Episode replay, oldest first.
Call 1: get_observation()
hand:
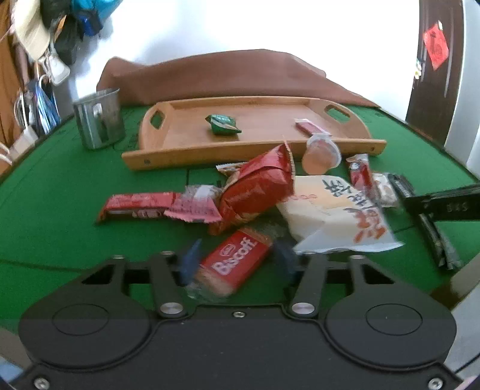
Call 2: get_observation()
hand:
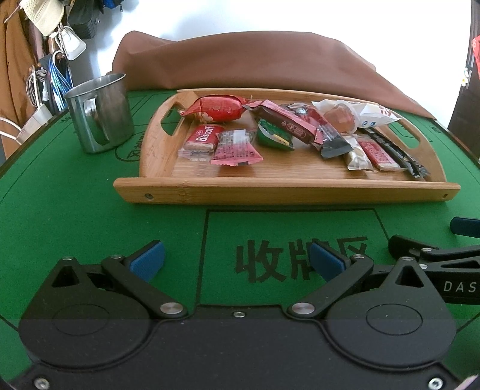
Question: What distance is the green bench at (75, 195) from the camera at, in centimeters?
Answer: I'd estimate 20.0cm.

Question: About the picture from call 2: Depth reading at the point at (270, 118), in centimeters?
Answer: 23.4cm.

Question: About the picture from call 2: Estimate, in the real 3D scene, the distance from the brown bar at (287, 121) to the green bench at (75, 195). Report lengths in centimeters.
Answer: They're about 24.6cm apart.

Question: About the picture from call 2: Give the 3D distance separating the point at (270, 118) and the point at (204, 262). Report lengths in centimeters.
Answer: Straight line: 16.3cm.

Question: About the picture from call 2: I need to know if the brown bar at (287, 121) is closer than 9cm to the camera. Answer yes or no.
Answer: No.

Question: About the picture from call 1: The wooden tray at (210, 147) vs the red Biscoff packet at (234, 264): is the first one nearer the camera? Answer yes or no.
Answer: No.

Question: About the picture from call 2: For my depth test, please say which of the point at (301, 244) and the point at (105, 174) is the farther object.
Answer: The point at (105, 174) sits farther back.

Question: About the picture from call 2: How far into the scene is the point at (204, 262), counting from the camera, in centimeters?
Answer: The point at (204, 262) sits about 15.1cm away.

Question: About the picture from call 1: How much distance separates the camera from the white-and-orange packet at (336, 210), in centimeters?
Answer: I'd say 16.6cm.

